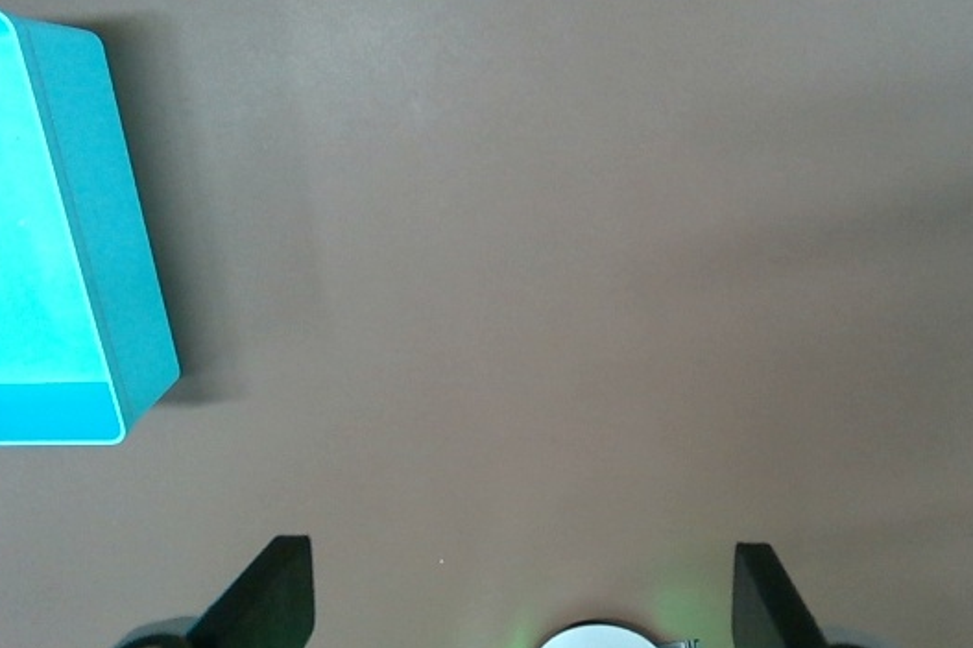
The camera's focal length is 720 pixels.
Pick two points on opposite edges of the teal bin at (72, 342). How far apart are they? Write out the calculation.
Actual span ≈ 32.4 cm
Edges: (75, 28), (75, 443)
Span in the image = 443 - 28 = 415 px
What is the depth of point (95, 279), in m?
0.537
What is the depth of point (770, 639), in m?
0.121
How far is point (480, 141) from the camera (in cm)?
57.5
